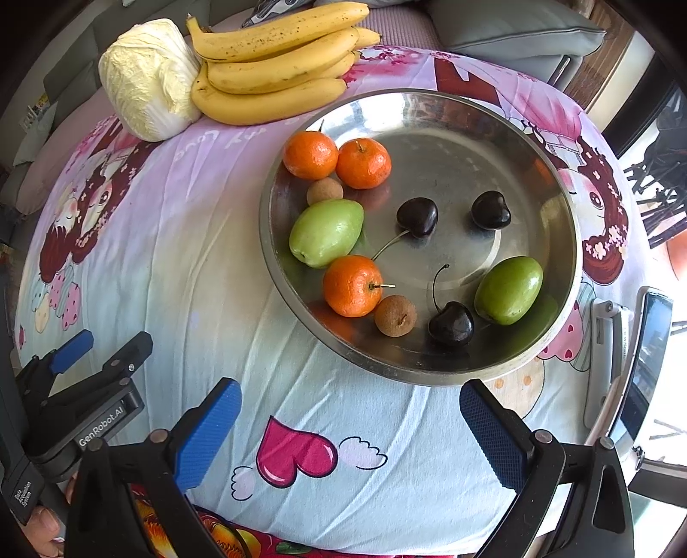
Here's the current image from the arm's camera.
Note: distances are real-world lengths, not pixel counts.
Question: What's the as-the-crow-flies distance from pixel <389, 317> to pixel <439, 447>? Round it.
Answer: approx. 9 cm

Question: how far away is pixel <439, 447> from the camera in this shot
Round it.
Answer: approx. 15 cm

Question: i need the depth for pixel <467, 116>
Round it.
Answer: approx. 17 cm

Question: Depth reading at pixel <471, 275>? Round it.
Answer: approx. 17 cm

Question: Distance of pixel <453, 97> from the lens? Round it.
Answer: approx. 17 cm

Question: For this image, determine the depth of pixel <238, 447>. Round it.
Answer: approx. 15 cm

Question: From the camera, how far is pixel <389, 317>? Round it.
Answer: approx. 15 cm

Question: What's the range from the camera to pixel <157, 291>? Round it.
Answer: approx. 19 cm

